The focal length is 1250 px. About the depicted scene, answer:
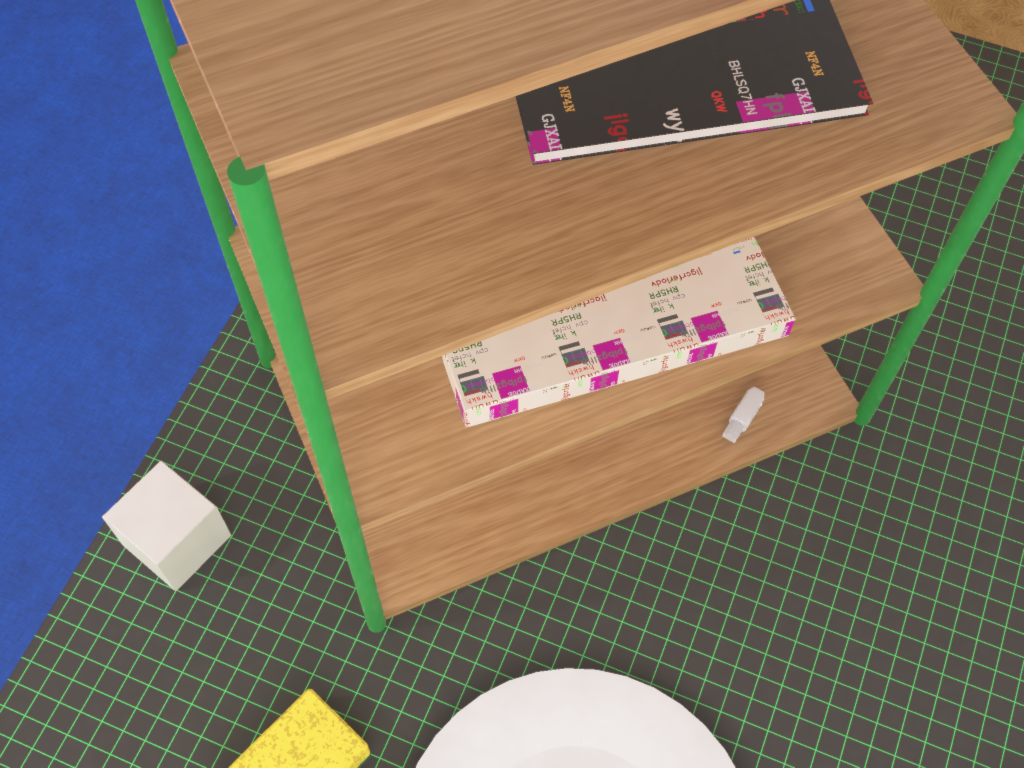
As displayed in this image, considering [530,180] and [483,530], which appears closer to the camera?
[530,180]

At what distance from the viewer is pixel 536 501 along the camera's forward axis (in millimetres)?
1004

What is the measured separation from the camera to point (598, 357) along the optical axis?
0.829 meters

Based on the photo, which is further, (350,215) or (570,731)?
(570,731)

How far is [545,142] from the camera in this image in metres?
0.700

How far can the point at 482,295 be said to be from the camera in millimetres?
664

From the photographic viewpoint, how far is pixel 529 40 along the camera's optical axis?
0.506m

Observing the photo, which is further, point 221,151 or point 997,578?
point 997,578

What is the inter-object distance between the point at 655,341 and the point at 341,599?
332mm

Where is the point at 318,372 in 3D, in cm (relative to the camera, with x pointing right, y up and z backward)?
(-9.5, 0.6, -61.1)

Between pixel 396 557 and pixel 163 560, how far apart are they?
0.577ft

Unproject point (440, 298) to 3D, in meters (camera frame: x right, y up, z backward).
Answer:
(-0.038, 0.045, -0.663)

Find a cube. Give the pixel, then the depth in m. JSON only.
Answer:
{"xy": [167, 525], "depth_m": 0.938}

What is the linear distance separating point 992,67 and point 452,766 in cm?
85.4

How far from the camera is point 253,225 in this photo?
1.618ft

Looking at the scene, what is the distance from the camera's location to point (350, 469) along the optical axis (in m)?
0.816

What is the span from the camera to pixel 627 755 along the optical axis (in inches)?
35.98

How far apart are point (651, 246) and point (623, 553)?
0.378m
